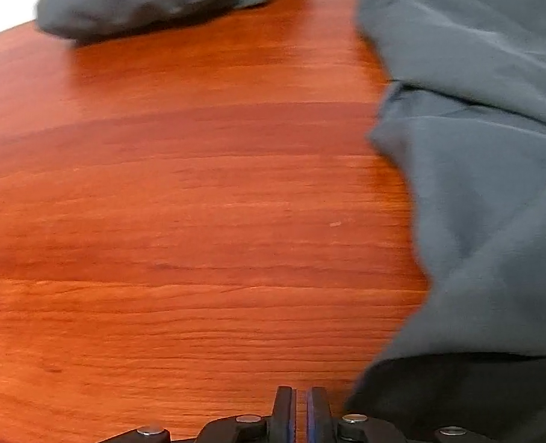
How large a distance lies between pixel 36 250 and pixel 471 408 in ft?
0.918

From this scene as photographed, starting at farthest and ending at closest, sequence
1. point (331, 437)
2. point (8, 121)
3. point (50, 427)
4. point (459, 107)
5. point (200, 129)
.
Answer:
point (8, 121) → point (200, 129) → point (459, 107) → point (50, 427) → point (331, 437)

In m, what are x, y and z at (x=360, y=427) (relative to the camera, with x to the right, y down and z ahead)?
(0.020, 0.048, 0.096)

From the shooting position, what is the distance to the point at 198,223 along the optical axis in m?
0.271

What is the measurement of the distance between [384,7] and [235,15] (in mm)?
182

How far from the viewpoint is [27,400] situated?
0.679 ft

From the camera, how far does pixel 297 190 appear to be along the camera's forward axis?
0.912ft

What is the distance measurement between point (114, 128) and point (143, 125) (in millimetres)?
28

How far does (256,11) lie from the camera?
1.546 feet

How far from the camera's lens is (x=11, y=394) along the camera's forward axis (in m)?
0.210

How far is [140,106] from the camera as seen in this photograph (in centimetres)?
37.2

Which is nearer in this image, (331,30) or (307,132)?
(307,132)

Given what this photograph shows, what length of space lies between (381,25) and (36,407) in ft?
1.220

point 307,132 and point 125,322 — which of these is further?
point 307,132

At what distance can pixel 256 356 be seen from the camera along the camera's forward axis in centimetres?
20.9

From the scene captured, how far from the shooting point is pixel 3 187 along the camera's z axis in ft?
1.103

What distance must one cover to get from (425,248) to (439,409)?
82 mm

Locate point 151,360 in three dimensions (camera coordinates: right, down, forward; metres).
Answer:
(-0.063, 0.069, 0.215)

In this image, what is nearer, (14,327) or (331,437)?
(331,437)

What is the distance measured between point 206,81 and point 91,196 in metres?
0.147

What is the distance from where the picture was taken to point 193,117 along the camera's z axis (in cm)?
34.7

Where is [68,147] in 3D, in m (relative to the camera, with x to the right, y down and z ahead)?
(-0.174, -0.067, 0.352)

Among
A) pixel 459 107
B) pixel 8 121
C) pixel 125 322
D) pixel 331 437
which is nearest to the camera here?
pixel 331 437
